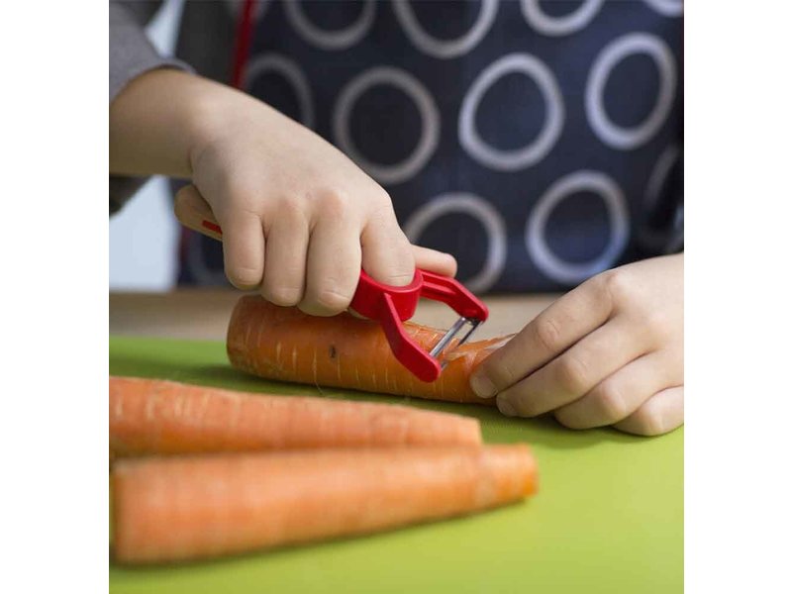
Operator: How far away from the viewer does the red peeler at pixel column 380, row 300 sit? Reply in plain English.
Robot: In this image, the depth of the red peeler at pixel column 380, row 300 is roughly 51.9 cm.
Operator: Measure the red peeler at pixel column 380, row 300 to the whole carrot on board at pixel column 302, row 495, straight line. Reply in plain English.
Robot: The real-world distance between the red peeler at pixel column 380, row 300 and the whole carrot on board at pixel column 302, row 495 is approximately 9.8 cm.
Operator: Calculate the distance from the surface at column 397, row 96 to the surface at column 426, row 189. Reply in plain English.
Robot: Going straight from the surface at column 397, row 96 to the surface at column 426, row 189 covers 5.2 cm.
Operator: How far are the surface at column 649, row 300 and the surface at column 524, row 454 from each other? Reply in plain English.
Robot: Between the surface at column 649, row 300 and the surface at column 524, row 454, the distance is 7.6 cm.
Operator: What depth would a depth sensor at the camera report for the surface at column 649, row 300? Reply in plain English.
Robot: Measured from the camera, the surface at column 649, row 300 is 49.2 cm away.
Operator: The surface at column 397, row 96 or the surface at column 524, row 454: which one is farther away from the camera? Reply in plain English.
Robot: Measured from the camera, the farther of the surface at column 397, row 96 and the surface at column 524, row 454 is the surface at column 397, row 96.
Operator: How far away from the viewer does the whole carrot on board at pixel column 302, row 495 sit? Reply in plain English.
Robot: The distance from the camera to the whole carrot on board at pixel column 302, row 495 is 45.1 cm.
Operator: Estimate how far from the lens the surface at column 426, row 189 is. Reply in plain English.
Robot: The depth at the surface at column 426, row 189 is 53.9 cm.
